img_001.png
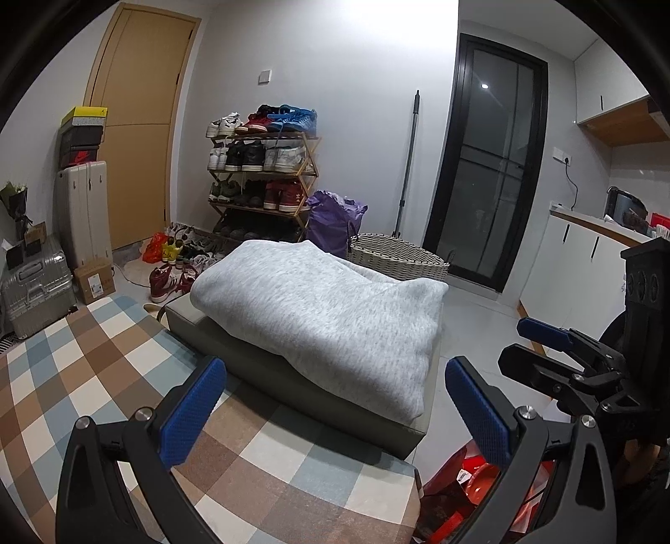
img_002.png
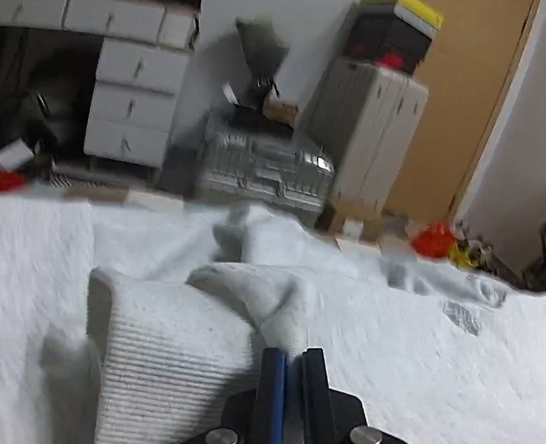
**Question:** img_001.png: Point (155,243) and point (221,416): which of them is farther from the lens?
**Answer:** The more distant is point (155,243).

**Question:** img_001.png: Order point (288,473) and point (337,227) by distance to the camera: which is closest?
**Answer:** Point (288,473) sits closer.

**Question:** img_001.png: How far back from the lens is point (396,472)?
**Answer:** It's roughly 17.8 cm from the lens.

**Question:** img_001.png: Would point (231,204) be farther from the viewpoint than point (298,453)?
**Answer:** Yes

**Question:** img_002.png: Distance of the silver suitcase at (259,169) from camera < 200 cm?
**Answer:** Yes

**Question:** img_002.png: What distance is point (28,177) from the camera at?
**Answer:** Approximately 99.5 cm.

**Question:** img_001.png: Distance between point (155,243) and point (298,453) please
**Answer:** Around 161.7 cm, point to point.

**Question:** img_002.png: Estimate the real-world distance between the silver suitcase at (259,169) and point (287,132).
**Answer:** They're about 20.4 cm apart.

